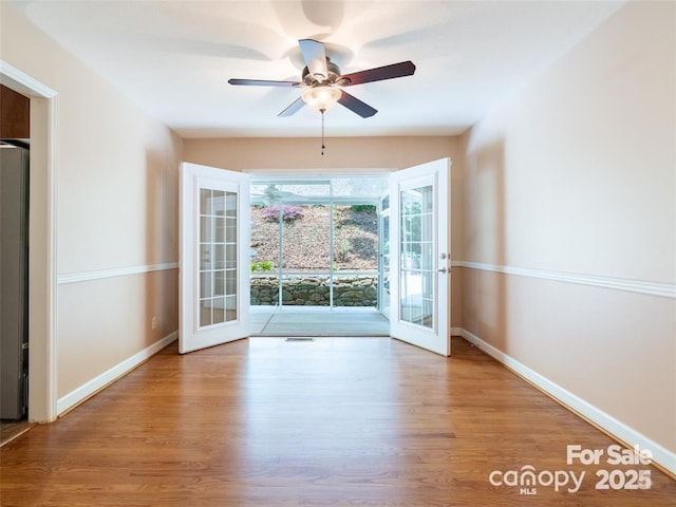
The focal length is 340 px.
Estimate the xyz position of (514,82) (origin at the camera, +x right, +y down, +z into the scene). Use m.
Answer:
(1.47, -1.41, 2.79)

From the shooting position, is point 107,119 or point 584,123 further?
point 107,119

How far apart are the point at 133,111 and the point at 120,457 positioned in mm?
2853

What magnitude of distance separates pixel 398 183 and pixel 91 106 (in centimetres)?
295

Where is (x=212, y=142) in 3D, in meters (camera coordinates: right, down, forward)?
(-1.56, -1.39, 4.19)

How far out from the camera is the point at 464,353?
3.49 meters

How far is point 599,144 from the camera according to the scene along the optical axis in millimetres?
2059

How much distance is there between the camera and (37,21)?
2.00 metres

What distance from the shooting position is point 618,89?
1.92 m

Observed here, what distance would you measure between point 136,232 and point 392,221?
271 cm

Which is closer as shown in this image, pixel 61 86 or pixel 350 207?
pixel 61 86

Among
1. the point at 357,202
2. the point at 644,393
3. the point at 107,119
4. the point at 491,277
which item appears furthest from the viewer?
the point at 357,202

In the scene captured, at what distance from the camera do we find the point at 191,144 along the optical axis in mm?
4203

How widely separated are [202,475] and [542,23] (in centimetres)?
313

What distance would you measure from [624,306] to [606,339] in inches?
9.7

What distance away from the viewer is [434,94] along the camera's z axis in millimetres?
2984

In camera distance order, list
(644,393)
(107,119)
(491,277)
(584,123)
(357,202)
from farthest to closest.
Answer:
(357,202) → (491,277) → (107,119) → (584,123) → (644,393)

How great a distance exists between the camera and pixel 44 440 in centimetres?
191

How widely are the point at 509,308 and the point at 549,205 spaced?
1049 mm

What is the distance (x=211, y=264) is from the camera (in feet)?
12.3

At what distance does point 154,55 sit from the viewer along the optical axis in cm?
237

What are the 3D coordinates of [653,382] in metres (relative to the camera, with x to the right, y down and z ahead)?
(1.62, 0.66, 1.73)

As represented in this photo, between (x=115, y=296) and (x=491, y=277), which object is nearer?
(x=115, y=296)
